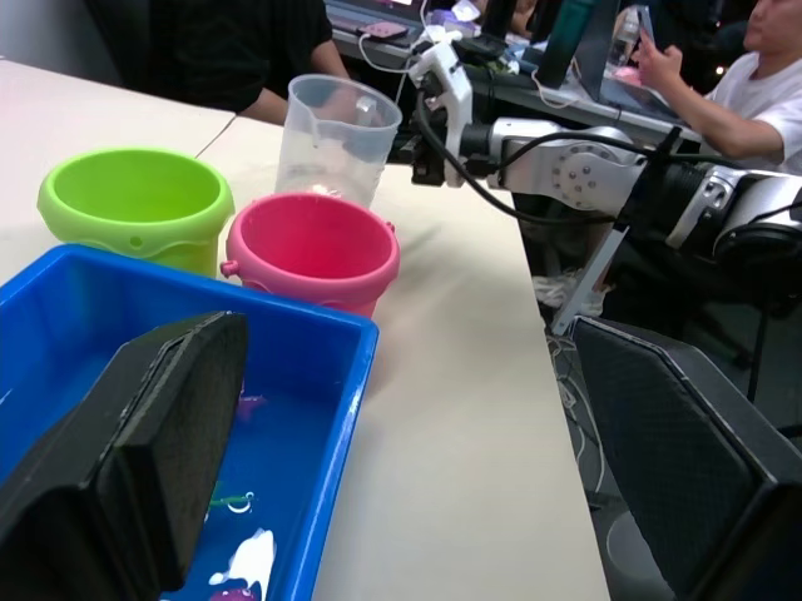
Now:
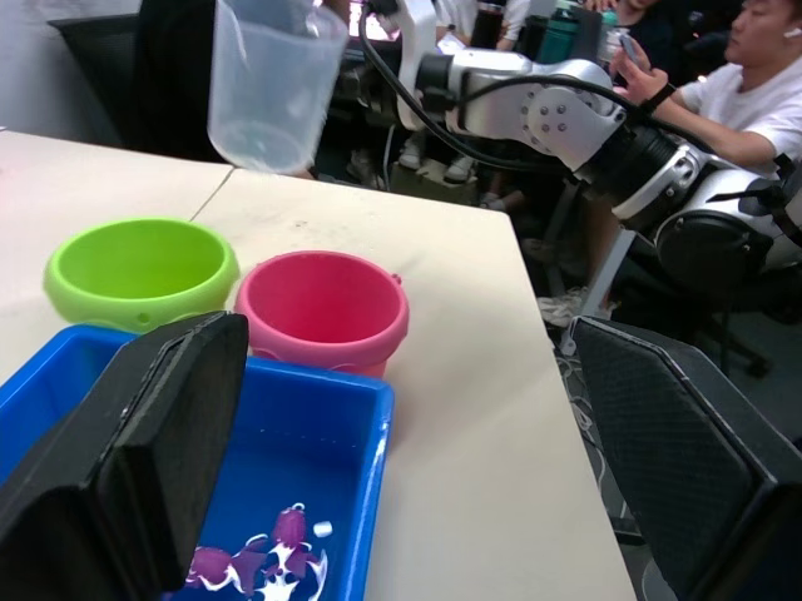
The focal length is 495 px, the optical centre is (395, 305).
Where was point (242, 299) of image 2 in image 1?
[235, 232]
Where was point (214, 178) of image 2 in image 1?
[218, 123]
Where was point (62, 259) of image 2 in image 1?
[56, 180]
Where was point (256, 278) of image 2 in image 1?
[250, 214]
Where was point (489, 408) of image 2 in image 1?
[472, 363]
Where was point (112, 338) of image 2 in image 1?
[104, 259]
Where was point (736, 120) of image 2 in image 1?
[748, 109]
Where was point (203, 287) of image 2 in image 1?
[197, 217]
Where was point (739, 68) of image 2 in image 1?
[756, 55]
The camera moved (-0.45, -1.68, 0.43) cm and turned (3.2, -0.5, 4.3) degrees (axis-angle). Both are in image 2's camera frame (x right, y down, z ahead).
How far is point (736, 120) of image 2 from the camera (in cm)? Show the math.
In image 1: (748, 109)
Lens distortion: too large to triangulate
Depth ≈ 102.0 cm
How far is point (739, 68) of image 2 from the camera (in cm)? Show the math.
In image 1: (756, 55)
Lens distortion: too large to triangulate
Depth ≈ 102.2 cm
